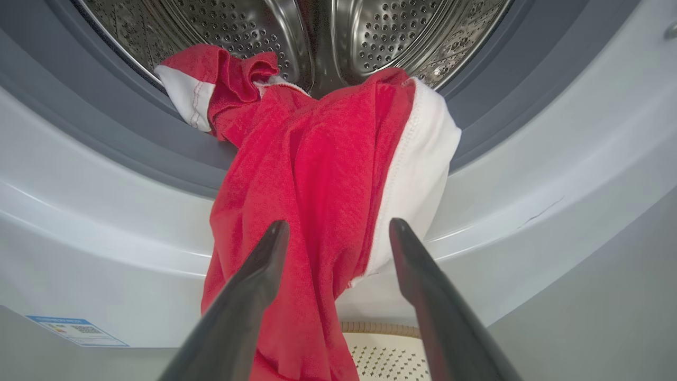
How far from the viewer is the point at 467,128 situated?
6.50 inches

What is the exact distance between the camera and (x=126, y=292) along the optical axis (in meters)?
0.252

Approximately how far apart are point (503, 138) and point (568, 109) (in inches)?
1.65

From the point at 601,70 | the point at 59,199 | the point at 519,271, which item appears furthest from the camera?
the point at 519,271

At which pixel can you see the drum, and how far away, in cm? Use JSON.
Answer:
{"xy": [370, 32], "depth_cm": 42.3}

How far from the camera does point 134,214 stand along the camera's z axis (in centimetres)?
19.6

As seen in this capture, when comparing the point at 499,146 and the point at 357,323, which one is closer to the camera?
the point at 499,146

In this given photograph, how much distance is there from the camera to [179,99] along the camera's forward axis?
7.69 inches

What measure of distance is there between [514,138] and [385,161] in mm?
101

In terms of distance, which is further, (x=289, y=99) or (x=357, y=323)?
(x=357, y=323)

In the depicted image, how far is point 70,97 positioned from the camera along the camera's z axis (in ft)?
0.435

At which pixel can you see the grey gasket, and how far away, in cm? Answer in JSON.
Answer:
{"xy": [80, 121], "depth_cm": 14.2}

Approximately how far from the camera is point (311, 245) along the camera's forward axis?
159 mm

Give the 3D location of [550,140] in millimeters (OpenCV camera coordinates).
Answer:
(146, -46, 173)

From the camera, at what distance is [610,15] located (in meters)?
0.118

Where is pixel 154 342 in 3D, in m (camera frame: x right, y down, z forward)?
(-0.273, 0.202, 0.367)

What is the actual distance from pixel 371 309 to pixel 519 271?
17.6 centimetres

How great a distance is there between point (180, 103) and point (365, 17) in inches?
13.95

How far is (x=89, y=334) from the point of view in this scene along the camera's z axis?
0.338 m
